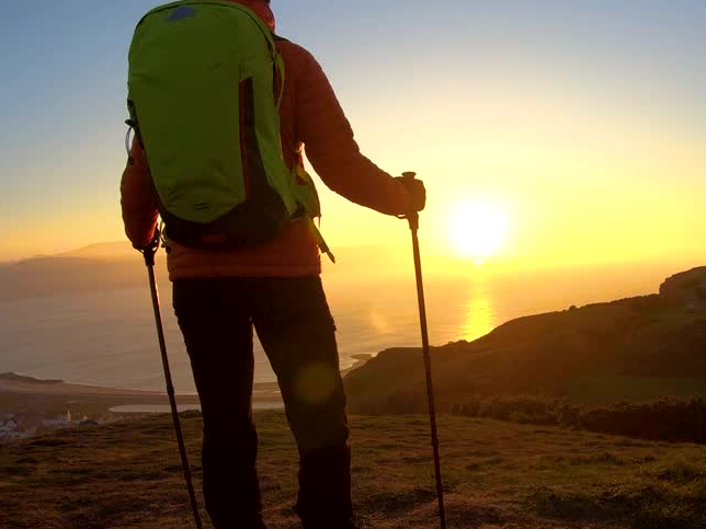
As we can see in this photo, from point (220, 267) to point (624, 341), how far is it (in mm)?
32555

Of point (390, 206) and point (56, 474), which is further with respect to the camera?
point (56, 474)

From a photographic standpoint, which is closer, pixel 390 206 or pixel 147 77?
pixel 147 77

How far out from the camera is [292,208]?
106 inches

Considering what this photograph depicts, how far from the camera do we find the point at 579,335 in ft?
107

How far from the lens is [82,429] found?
1484 cm

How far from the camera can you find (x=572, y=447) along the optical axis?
10903 mm

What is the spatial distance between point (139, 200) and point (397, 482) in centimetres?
483

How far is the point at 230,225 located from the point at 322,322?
2.14ft

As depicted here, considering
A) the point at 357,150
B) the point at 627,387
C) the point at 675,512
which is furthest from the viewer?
the point at 627,387

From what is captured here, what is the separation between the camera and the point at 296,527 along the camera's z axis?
17.1 ft

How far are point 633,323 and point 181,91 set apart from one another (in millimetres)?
35232

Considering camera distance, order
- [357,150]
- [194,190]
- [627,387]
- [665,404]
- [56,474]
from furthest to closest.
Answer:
[627,387] → [665,404] → [56,474] → [357,150] → [194,190]

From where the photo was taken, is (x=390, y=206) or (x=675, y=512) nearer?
(x=390, y=206)

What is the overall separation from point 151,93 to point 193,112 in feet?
0.66

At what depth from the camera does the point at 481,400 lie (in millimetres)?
20724

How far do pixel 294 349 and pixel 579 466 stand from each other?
6475mm

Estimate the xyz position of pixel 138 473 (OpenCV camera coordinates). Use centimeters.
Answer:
(-303, 300, 924)

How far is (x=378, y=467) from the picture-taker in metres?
8.53

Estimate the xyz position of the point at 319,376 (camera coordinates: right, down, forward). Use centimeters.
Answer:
(-14, 51, 287)

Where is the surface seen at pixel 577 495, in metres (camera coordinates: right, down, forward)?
(1.92, 1.98, 5.16)

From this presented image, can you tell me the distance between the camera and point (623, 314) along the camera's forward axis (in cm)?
3596

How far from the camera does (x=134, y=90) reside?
8.61 ft
